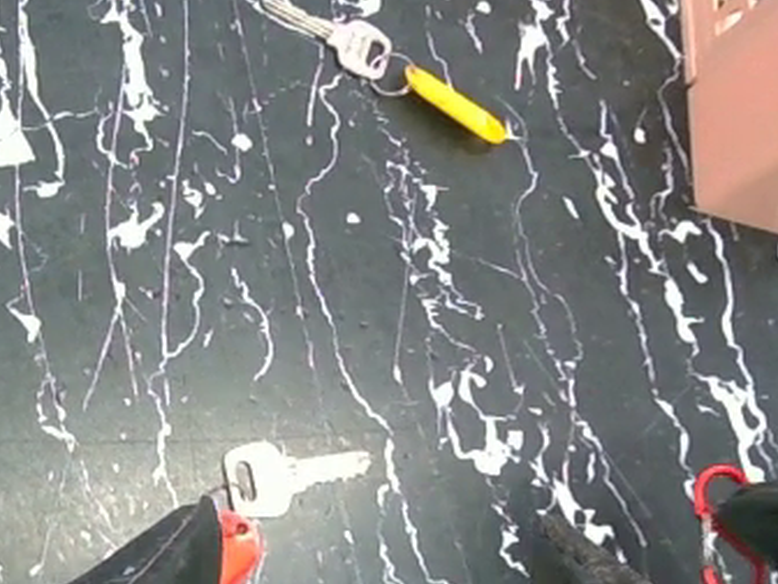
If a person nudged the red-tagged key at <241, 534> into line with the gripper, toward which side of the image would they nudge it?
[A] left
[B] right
[B]
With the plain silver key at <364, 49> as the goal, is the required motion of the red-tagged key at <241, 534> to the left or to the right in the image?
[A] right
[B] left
[A]
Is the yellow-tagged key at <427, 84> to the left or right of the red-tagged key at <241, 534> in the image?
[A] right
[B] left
[A]
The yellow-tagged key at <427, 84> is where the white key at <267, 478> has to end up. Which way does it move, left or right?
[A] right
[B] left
[A]
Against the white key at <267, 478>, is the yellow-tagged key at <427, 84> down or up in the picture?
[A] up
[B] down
[A]
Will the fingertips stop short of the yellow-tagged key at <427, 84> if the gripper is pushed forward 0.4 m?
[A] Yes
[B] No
[B]
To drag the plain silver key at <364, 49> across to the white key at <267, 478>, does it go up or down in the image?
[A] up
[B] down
[B]
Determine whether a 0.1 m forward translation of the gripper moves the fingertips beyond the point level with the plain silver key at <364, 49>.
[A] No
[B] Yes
[A]
